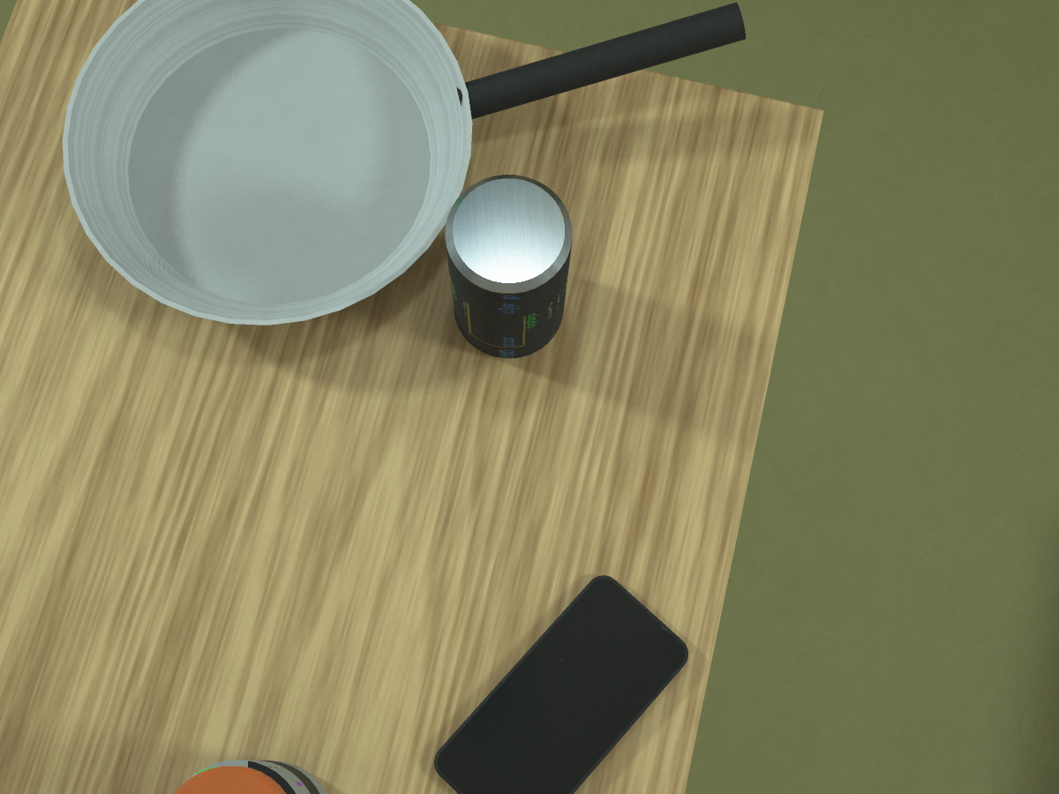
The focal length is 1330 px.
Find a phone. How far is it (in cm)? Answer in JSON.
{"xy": [566, 699], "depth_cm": 73.3}
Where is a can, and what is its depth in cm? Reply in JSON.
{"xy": [508, 264], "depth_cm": 67.9}
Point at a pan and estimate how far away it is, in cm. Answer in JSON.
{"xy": [296, 143], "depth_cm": 82.4}
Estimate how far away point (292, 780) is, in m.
0.643
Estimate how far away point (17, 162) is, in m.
0.822
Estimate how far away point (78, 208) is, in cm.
76.6
